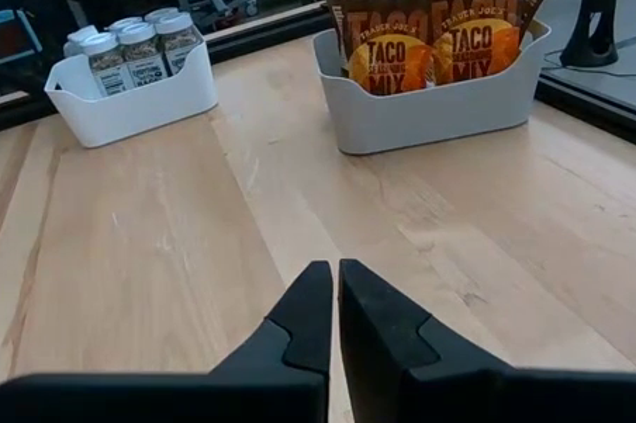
Q: Suppose a calibration error shifted a marker from the white cap seen at (170, 23) to the taco mix packet seen at (436, 37). In which direction is the shift, left or right?
(1) right
(2) left
A: 1
Q: Seen through the front of a slide of this image, which side holds the white cap seen at (170, 23), left or right?
(1) right
(2) left
A: 2
Q: If some code reports x(the jar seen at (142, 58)) > x(the taco mix packet seen at (436, 37)) for this photo, which way across the image, right or left, does its x-axis run?
(1) left
(2) right
A: 1
